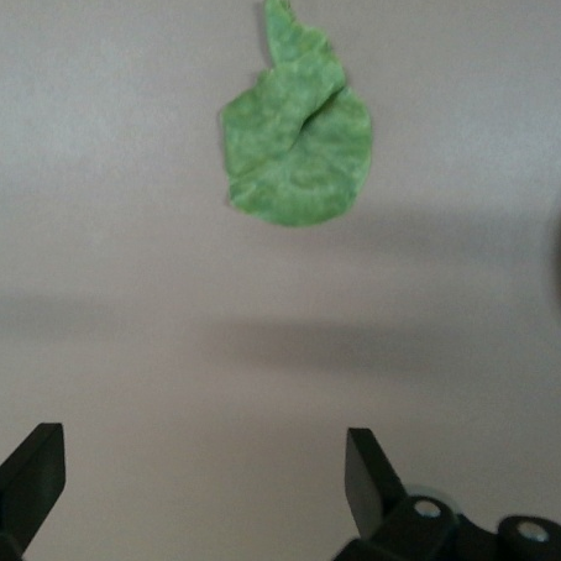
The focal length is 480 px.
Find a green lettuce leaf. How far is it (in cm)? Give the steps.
Pixel: (299, 129)
Edge pixels: (264, 218), (331, 51)
Span in pixels = √((331 - 264)² + (218 - 51)²) = 180 px
Actual span ≈ 11.6 cm
Depth = focal length · actual span / span in pixels = 480 · 11.6 / 180 = 30.9 cm
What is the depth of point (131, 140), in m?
0.33
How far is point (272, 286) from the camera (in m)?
0.35
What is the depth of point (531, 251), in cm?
33.8
